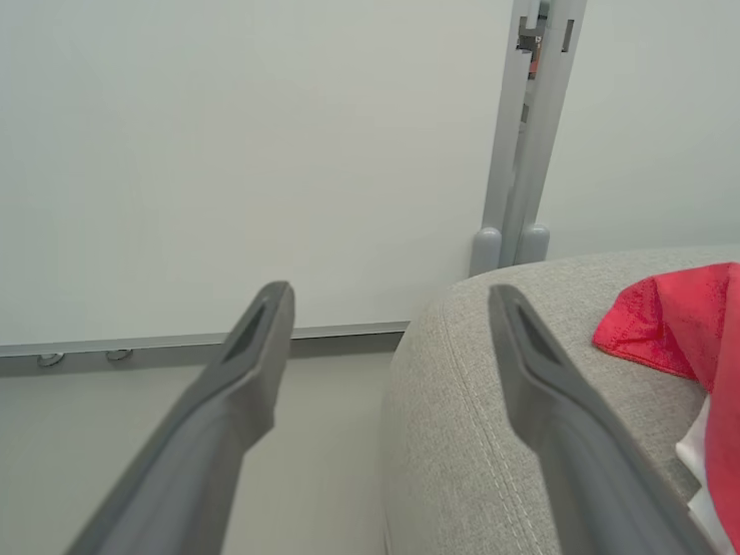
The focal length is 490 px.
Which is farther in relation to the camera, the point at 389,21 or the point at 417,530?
the point at 389,21

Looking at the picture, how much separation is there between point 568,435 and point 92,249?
2.193 feet

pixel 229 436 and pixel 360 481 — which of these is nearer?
pixel 229 436

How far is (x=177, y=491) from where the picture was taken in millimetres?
65

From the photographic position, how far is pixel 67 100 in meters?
0.52

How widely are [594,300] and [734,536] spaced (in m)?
0.19

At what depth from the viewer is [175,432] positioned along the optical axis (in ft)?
0.24

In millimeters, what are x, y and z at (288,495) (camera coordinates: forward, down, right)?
(596, 260, -96)

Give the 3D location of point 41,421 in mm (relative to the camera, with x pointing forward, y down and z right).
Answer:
(682, 200, -456)

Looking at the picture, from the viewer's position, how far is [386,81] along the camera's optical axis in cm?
54.4

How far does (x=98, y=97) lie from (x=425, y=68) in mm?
358

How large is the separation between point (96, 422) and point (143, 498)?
2.397 feet

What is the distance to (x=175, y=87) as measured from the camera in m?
0.52

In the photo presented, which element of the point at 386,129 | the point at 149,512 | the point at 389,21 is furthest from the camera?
the point at 386,129

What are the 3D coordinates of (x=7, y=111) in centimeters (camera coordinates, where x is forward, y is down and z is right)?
(51.4, -17.9, -39.1)

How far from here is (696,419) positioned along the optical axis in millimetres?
247

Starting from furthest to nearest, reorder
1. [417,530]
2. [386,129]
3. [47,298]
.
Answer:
[47,298] → [386,129] → [417,530]

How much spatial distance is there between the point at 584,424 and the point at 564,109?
59.5 centimetres

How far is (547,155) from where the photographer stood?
0.62 meters

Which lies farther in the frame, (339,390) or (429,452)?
(339,390)

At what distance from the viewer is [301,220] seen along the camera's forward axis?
2.064 feet

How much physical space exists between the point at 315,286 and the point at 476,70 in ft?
1.13

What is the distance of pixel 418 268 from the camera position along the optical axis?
0.69 m
